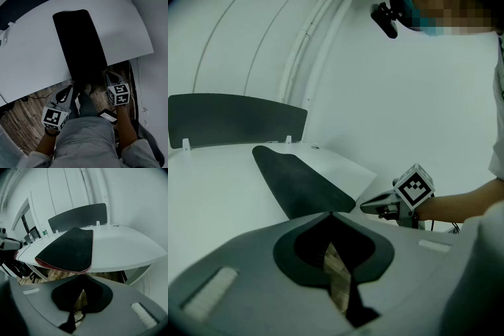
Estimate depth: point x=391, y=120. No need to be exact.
56 cm

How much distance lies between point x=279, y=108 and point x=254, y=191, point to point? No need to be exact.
49 cm

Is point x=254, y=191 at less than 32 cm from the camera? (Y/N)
Y

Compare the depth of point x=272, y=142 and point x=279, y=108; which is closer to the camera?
Point x=279, y=108

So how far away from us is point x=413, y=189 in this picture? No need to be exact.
17 cm

